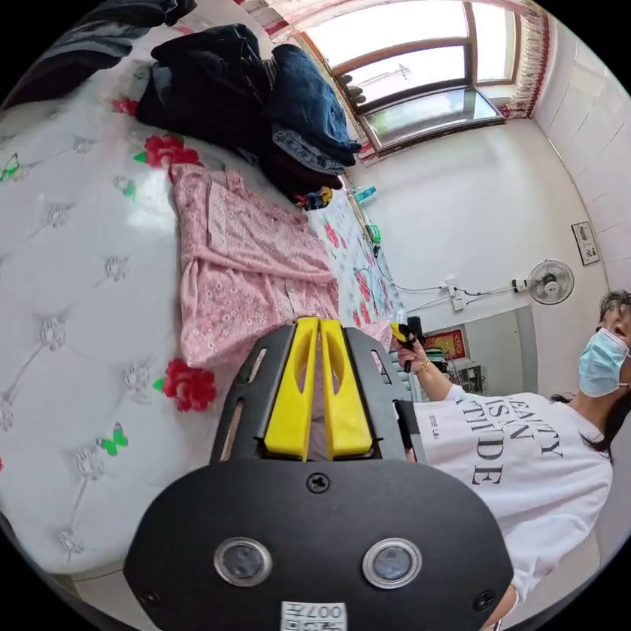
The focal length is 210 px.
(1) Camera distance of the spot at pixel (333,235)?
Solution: Somewhere near 912 millimetres.
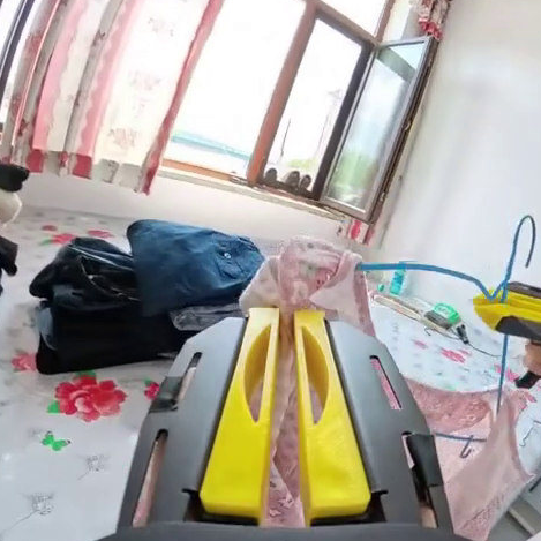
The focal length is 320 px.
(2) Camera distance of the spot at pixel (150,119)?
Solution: Somewhere near 1607 millimetres.
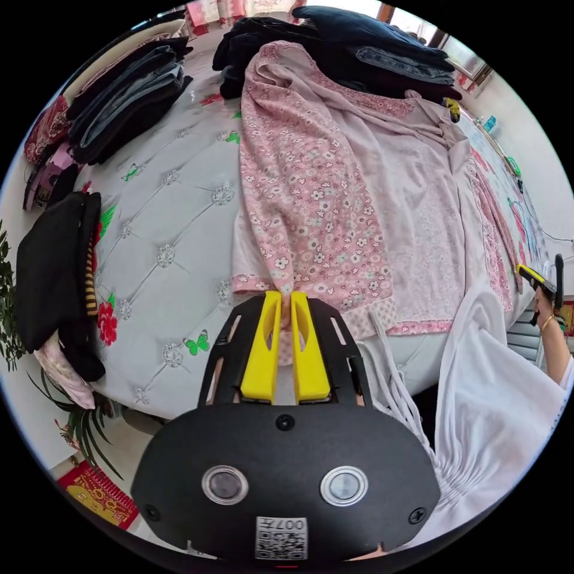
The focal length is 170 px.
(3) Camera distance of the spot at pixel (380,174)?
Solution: Somewhere near 186 millimetres.
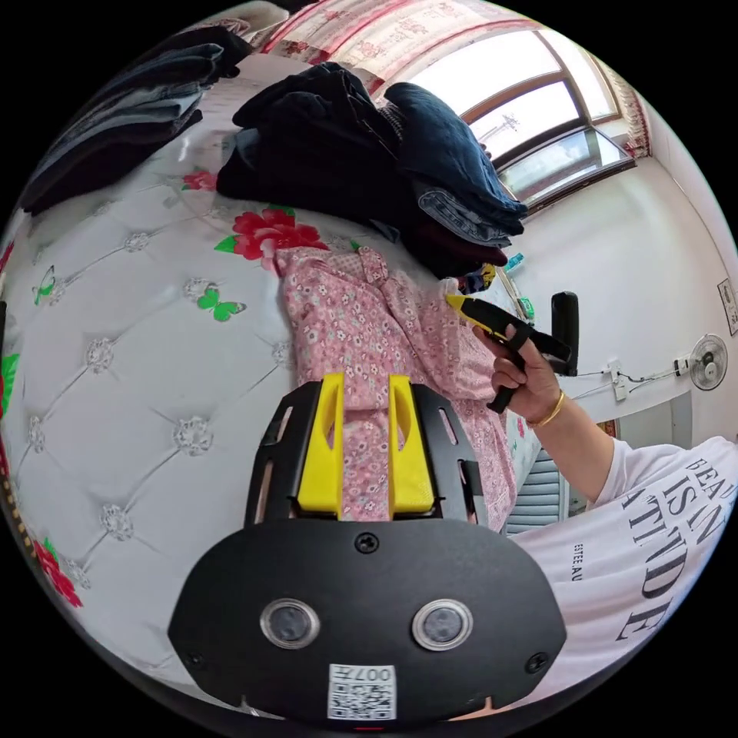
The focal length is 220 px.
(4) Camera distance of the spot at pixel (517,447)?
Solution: Somewhere near 537 millimetres.
